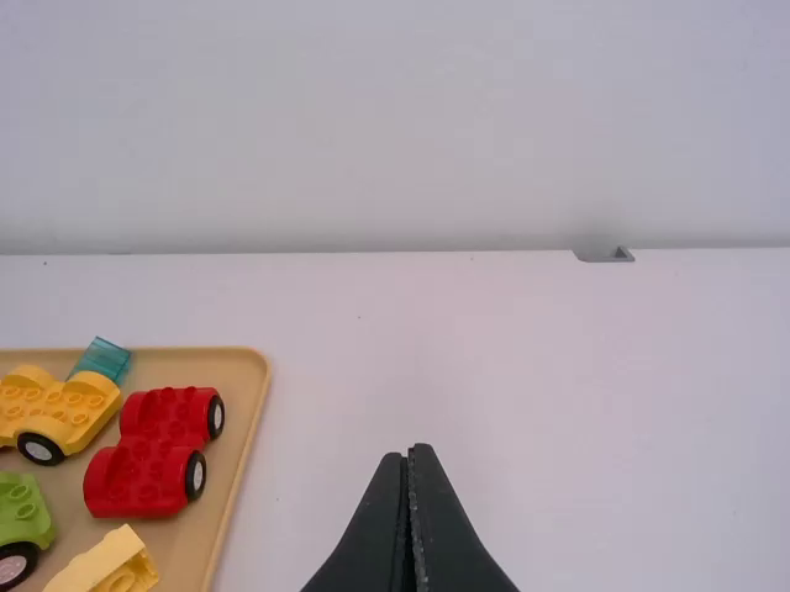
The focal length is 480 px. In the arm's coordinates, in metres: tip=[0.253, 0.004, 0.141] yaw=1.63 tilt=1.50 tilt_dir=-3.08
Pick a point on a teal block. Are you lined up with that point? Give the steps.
Teal block: at (105, 358)
Going straight down, the gripper lands: below the picture
Error right in the picture ≈ -0.236 m
Error up in the picture ≈ 0.233 m
Picture right, in the arm's axes = (cos(yaw), sin(yaw)) = (cos(1.63), sin(1.63)) = (-0.059, 0.998)
Picture up, in the arm's axes = (-sin(yaw), cos(yaw)) = (-0.998, -0.059)
Move = error right × picture right + error up × picture up = -0.236 × (-0.059, 0.998) + 0.233 × (-0.998, -0.059) = (-0.219, -0.249) m
Target = tip + move = (0.253, 0.004) + (-0.219, -0.249) = (0.034, -0.245) m
Distance to move = √((-0.219)² + (-0.249)²) = 0.332 m
Lined up (within 0.02 m)? 0.332 ≥ 0.02, so no
